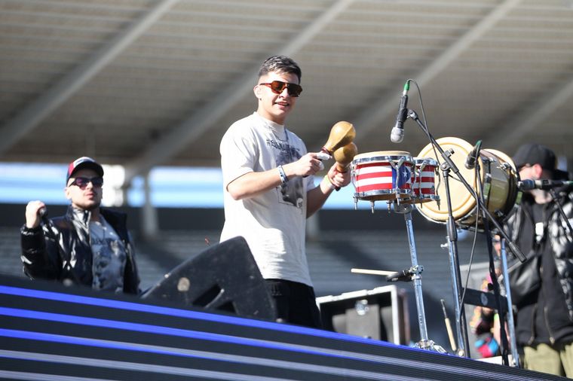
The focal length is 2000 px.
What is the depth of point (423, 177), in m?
9.516
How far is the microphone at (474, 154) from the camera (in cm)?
1012.5
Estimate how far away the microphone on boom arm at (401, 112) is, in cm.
975.8
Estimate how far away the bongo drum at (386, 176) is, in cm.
927.3
